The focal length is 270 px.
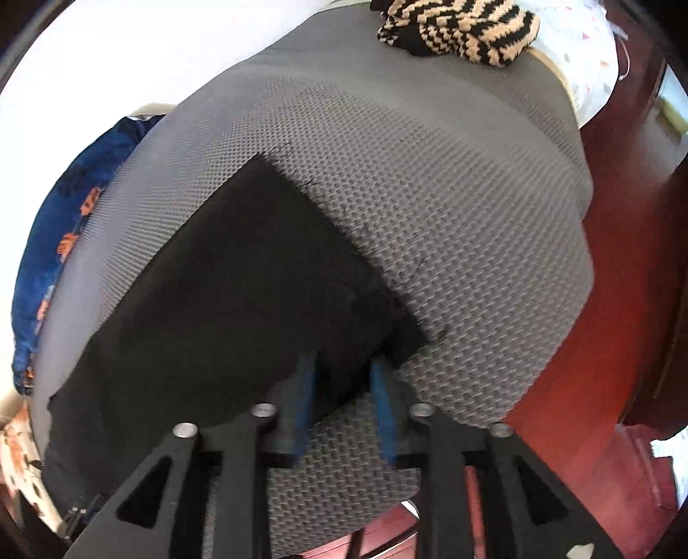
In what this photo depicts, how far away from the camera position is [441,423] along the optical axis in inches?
2.72

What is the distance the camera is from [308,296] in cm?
14.7

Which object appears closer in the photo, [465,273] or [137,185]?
[465,273]

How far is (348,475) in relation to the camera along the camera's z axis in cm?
12.3

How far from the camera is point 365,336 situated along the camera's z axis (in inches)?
5.20

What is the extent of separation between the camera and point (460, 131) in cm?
16.4

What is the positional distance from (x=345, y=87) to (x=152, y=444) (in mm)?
363

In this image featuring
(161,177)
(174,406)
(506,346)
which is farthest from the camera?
(161,177)

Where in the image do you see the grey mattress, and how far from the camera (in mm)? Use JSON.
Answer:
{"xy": [430, 206], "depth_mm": 151}

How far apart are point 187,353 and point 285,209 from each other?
0.385ft

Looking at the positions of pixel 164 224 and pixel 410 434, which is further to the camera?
pixel 164 224

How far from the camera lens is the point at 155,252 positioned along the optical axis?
209mm

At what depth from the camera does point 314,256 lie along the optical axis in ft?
0.510

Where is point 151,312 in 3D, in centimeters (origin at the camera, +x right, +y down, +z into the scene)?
(-14.7, 1.4, 16.9)

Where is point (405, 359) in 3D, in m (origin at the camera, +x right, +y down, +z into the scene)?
(0.033, 0.034, 0.132)

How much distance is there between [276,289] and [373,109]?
0.563ft

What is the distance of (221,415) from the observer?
0.137 metres

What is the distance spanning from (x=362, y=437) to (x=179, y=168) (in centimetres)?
31.4
